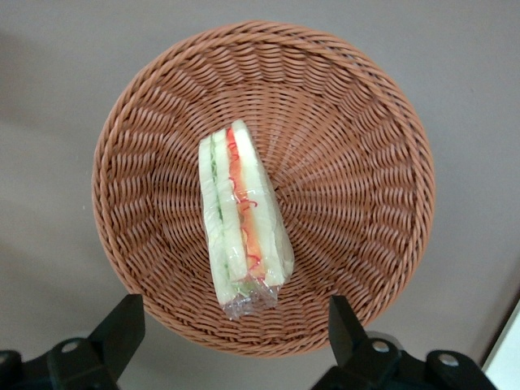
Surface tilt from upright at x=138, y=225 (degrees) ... 31°
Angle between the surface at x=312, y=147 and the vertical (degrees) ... 86°
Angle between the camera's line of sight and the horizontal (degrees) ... 78°
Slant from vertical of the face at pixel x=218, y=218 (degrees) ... 46°
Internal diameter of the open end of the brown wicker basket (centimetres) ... 27 cm
